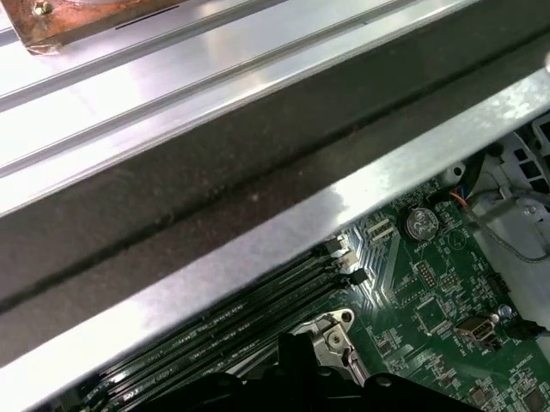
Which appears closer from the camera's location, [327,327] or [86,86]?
[327,327]

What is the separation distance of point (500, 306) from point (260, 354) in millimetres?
146

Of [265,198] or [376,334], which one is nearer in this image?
[265,198]

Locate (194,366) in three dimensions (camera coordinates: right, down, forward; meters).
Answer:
(-0.041, 0.080, 0.171)

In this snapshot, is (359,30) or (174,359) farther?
(359,30)

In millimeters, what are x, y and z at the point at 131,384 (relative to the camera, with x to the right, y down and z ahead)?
(-70, 86, 165)

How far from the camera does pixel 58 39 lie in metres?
0.203

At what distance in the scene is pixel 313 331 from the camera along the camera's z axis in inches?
7.13

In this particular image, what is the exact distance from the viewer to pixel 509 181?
23.8 centimetres

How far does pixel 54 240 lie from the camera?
0.034m

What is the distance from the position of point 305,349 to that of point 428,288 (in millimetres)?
106

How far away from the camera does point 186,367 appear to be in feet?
0.560

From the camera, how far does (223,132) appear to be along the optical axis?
0.125 ft

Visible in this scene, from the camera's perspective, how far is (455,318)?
0.198 m

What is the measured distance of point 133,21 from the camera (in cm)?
21.3

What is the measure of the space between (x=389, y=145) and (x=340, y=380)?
0.291ft

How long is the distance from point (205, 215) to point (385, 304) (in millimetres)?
178

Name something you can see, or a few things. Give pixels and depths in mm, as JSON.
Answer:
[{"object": "case wall", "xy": [258, 172], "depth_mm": 39}]
